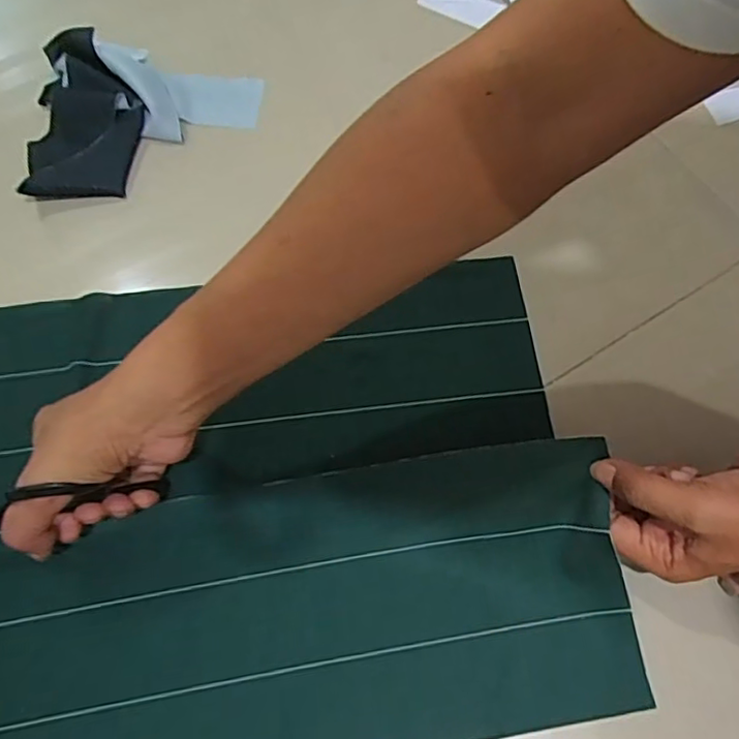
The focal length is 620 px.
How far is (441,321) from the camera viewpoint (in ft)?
1.610

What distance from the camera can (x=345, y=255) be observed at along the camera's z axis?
31.0 centimetres

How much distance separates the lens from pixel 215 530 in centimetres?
42.9

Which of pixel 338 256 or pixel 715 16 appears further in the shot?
pixel 338 256

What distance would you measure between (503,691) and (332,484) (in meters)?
0.172

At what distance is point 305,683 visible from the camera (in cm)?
39.5

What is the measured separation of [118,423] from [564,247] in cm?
37.3

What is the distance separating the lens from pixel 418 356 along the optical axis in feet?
1.577

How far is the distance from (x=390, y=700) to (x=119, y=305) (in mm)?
345

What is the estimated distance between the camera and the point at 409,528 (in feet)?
1.396

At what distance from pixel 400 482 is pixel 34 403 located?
0.278 meters

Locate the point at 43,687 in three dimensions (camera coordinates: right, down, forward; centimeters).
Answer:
(-20.2, 19.8, 39.4)

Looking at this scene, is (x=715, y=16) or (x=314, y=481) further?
(x=314, y=481)

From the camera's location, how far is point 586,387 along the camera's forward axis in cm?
46.9

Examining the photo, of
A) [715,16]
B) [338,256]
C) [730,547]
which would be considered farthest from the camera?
[730,547]

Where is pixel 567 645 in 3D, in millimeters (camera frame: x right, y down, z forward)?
(129, 179, 400)

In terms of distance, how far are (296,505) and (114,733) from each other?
6.74 inches

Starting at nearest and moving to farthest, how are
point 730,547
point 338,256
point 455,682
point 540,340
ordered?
point 338,256
point 730,547
point 455,682
point 540,340

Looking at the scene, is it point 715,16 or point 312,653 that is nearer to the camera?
point 715,16

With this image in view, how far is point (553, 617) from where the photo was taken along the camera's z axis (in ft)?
1.333

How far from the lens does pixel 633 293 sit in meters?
0.504

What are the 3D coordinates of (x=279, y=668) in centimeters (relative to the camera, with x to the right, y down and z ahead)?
(-5.7, 19.0, 39.9)

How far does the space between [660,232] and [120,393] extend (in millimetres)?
451
